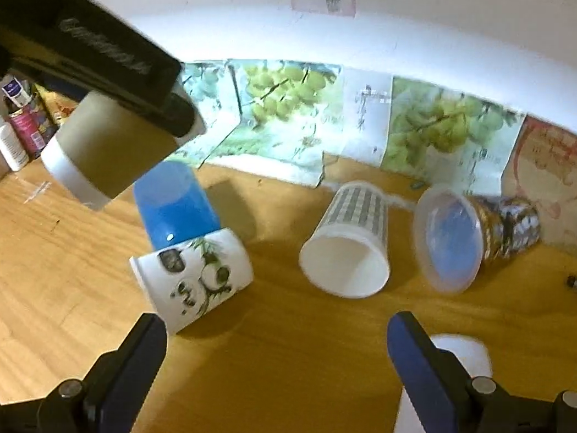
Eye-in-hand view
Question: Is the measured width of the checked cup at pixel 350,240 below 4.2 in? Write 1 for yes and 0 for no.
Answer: 1

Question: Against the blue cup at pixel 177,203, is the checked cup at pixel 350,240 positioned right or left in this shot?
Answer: right

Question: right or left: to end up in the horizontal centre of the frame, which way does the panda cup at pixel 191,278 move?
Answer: right

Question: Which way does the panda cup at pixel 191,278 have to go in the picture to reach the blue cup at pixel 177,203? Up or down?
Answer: up

